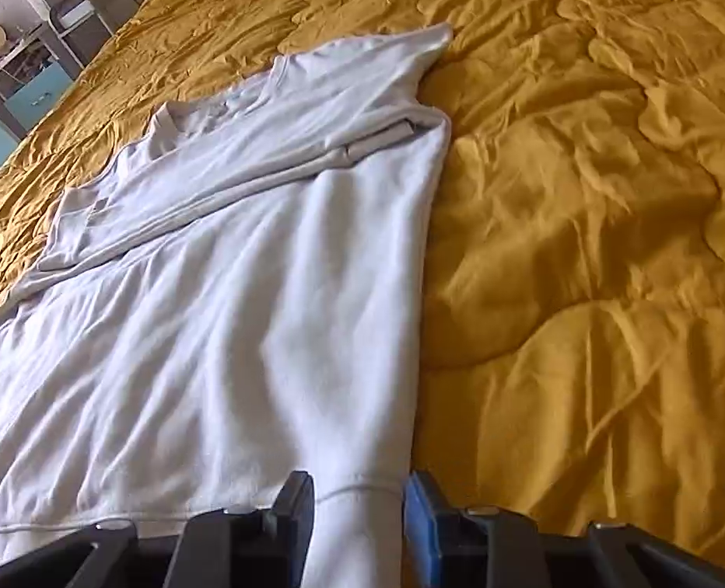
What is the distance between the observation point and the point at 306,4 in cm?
87.9

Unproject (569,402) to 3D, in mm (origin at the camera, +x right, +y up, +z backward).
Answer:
(69, -35, -182)

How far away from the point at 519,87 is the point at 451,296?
0.22 m

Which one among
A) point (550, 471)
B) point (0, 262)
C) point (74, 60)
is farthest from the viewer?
point (74, 60)

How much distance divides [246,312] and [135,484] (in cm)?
10.4

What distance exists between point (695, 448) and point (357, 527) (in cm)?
10.9

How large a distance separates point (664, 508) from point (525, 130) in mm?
250

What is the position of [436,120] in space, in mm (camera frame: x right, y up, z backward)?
(53, 125, -402)

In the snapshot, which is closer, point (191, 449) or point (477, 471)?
point (477, 471)

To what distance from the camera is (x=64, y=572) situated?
0.228ft

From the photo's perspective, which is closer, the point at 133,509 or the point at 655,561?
the point at 655,561

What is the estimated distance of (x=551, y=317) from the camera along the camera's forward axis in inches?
8.75

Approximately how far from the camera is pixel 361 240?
0.31m

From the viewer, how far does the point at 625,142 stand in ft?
0.94

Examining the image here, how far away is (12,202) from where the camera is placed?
0.85 meters

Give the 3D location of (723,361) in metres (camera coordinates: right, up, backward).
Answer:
(0.118, -0.019, -0.163)

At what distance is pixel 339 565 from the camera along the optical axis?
0.17 metres

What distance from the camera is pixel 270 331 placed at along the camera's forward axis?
0.28 meters

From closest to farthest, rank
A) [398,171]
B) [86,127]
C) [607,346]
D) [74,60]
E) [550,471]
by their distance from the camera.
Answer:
1. [550,471]
2. [607,346]
3. [398,171]
4. [86,127]
5. [74,60]

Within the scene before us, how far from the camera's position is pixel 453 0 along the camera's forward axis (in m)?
0.59

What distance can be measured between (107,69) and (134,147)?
816mm

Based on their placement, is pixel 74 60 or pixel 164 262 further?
pixel 74 60

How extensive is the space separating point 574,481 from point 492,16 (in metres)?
0.48
